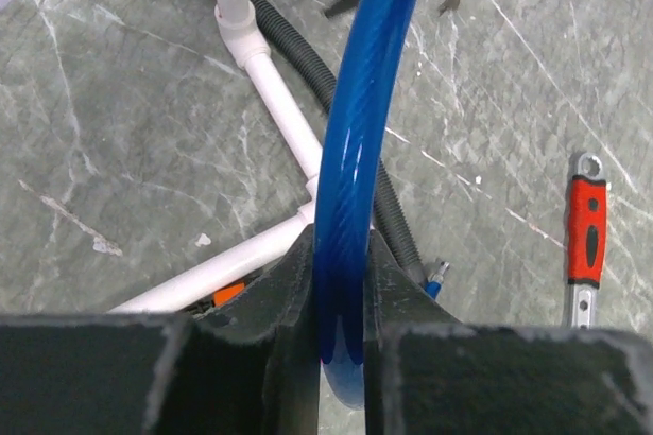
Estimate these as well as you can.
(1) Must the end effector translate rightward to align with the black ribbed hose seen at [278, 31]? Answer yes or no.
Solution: No.
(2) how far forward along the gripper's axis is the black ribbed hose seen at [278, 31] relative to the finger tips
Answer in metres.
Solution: 0.294 meters.
